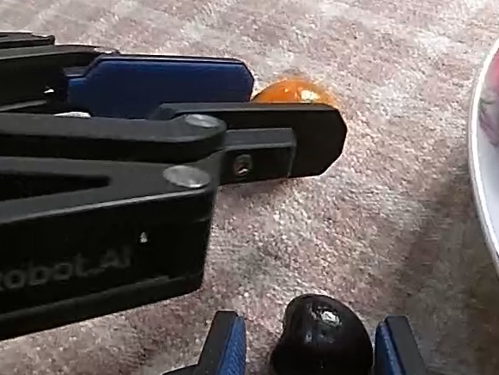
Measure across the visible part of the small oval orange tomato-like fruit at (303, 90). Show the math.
Actual size ≈ 2.1 cm
Endpoints: (262, 89), (329, 92)
Size in the image = sqrt((329 - 262)^2 + (92 - 89)^2) = 67 px
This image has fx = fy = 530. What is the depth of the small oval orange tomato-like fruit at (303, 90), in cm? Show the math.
Distance from the camera = focal length * actual size / size in the image = 530 * 2.1 / 67 = 16.6 cm
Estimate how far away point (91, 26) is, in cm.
23.7
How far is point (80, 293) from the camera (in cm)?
6.7
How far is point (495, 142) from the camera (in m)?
0.12
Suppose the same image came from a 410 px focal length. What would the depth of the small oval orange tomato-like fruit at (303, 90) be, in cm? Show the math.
Distance from the camera = focal length * actual size / size in the image = 410 * 2.1 / 67 = 12.9 cm
